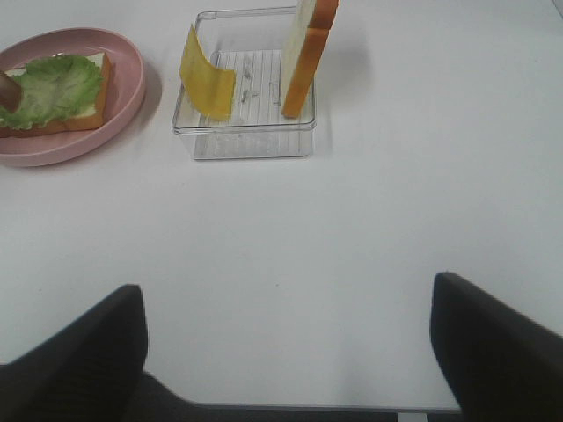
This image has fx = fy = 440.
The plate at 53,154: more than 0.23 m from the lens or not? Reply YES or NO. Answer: YES
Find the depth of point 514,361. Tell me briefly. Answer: Depth: 0.083 m.
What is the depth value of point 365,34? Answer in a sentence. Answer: It's roughly 0.545 m from the lens.
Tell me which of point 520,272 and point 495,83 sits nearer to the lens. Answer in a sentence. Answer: Point 520,272 is closest.
